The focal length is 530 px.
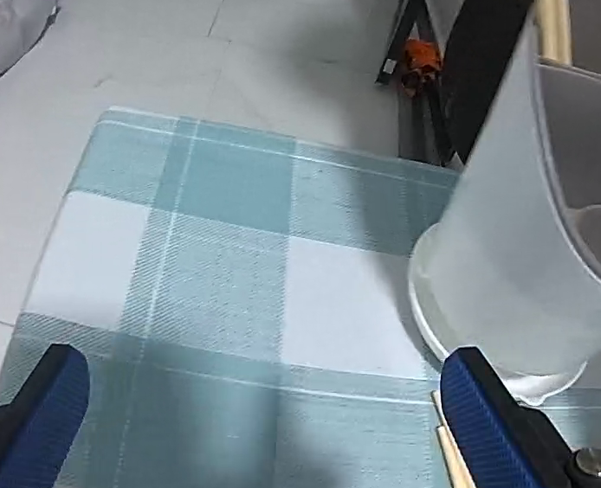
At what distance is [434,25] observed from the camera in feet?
4.28

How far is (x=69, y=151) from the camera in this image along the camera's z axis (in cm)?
83.5

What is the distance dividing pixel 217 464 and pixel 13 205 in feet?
2.28

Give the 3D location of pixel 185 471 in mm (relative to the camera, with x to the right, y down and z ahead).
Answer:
(-44, 91, 195)

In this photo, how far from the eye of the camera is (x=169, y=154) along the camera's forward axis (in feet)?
0.97

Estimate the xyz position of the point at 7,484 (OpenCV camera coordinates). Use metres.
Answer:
(-0.045, 0.039, 0.069)

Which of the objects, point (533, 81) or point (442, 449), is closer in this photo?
point (533, 81)

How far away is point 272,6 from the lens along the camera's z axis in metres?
1.30

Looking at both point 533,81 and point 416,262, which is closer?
point 533,81

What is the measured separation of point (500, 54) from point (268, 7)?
923 millimetres

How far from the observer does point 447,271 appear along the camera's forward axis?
0.775 ft

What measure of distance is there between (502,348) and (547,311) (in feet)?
0.12

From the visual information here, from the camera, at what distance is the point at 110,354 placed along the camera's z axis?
0.711ft

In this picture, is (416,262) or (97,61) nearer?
(416,262)

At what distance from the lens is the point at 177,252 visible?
258mm

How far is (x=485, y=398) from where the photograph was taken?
9.5cm
